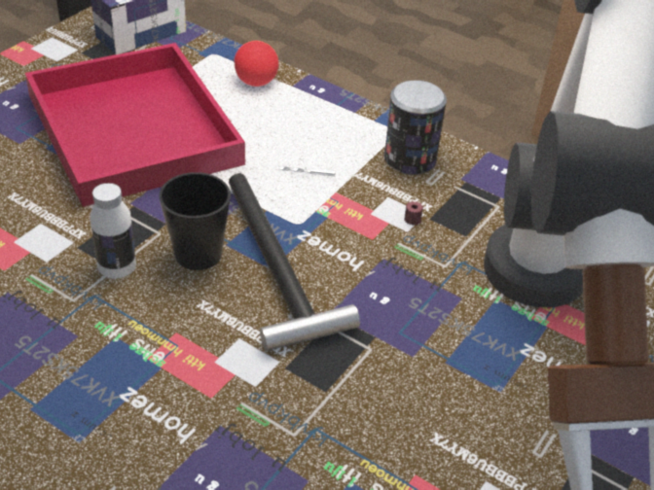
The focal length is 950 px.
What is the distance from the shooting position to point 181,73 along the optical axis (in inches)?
56.30

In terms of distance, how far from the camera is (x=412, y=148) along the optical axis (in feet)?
4.145

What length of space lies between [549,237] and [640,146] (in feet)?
1.244

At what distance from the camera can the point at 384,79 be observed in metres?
2.904

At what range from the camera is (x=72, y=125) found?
133.6 cm

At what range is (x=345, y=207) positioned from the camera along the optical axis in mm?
1242

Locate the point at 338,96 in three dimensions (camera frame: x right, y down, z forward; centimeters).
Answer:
(1.7, -22.3, 142.9)

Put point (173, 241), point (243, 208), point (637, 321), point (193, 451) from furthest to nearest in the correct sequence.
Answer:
point (243, 208) → point (173, 241) → point (193, 451) → point (637, 321)

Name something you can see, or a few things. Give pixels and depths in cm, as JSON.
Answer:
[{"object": "ball", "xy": [256, 63], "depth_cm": 138.9}, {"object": "gear", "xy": [413, 213], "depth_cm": 121.0}, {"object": "hammer", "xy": [287, 281], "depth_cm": 110.2}, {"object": "cup", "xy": [196, 232], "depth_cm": 109.0}]

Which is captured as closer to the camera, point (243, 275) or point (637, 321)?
point (637, 321)

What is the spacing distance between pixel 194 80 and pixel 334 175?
266 mm

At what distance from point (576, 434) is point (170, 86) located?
911mm

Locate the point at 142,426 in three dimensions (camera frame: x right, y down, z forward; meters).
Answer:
(-0.188, 0.185, 0.975)

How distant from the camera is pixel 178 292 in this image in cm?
111.6

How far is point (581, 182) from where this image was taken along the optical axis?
704 mm

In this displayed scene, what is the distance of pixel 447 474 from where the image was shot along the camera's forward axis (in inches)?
37.32

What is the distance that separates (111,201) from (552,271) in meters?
0.515

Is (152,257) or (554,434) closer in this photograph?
(554,434)
